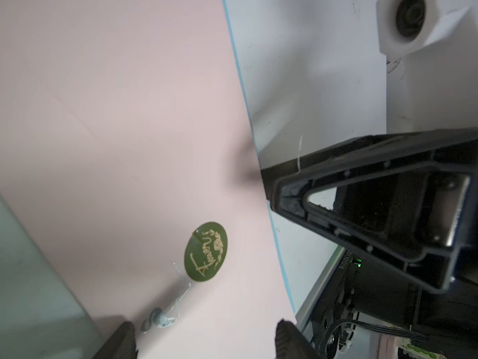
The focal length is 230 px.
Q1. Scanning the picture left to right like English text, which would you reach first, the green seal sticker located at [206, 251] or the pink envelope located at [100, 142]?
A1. the pink envelope

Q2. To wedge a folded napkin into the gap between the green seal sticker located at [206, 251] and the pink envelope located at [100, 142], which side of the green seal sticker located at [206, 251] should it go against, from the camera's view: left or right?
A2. left

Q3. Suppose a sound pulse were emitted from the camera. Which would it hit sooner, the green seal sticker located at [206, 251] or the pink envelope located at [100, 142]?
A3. the pink envelope

